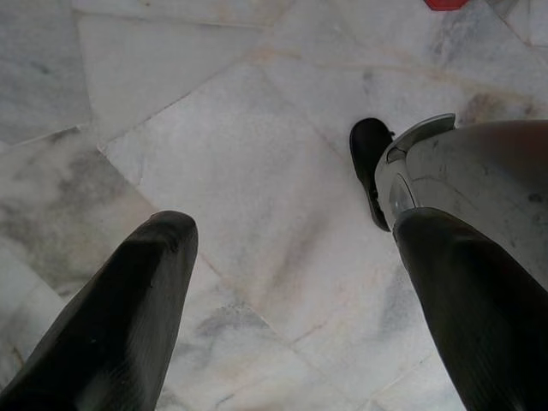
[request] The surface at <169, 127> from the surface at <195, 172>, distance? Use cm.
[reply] around 9.1 cm
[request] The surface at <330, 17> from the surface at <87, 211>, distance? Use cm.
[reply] around 55.5 cm
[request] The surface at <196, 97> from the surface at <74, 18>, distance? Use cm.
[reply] around 25.1 cm
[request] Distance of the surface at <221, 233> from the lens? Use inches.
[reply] around 25.2 in
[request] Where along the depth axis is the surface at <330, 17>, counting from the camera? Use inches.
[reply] around 21.6 in
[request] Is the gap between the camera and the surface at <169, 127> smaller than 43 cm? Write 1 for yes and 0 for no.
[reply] 0
